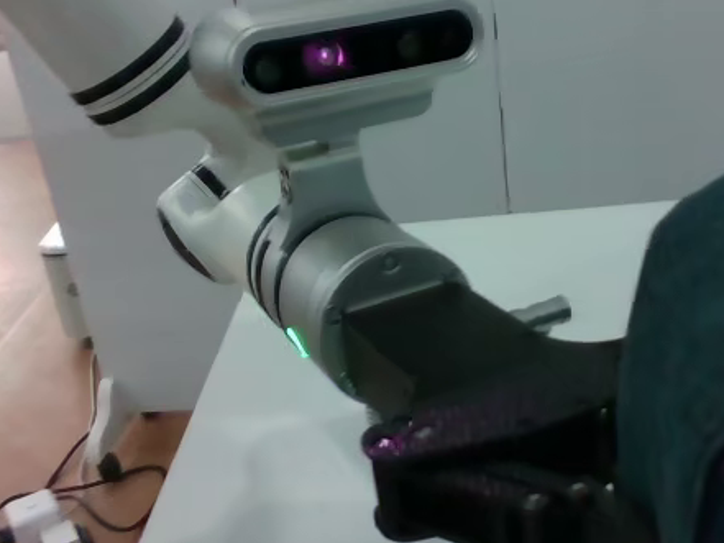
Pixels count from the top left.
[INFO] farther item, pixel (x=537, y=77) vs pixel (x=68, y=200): Pixel (x=68, y=200)
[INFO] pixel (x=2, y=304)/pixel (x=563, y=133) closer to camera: Pixel (x=563, y=133)
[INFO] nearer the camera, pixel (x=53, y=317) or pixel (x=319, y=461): Pixel (x=319, y=461)
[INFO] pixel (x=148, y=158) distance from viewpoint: 5.0 feet
